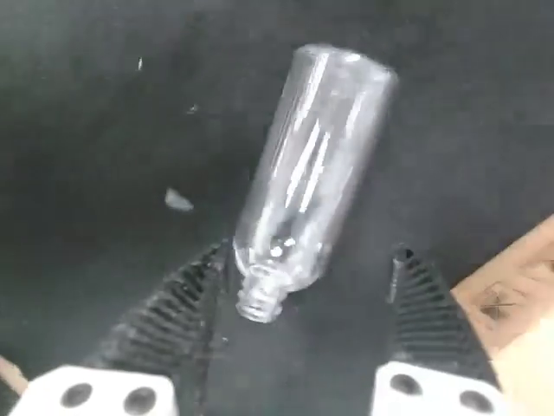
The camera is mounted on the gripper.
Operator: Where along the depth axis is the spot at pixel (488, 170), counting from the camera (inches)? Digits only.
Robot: 7.8
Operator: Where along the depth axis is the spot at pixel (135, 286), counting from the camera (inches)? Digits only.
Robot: 7.4
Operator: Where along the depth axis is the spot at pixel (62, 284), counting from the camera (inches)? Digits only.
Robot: 7.3
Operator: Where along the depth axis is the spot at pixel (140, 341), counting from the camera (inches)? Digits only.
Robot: 3.5
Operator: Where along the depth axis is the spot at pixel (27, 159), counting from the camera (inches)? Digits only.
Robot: 6.9
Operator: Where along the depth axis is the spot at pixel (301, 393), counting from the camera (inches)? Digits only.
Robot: 8.4
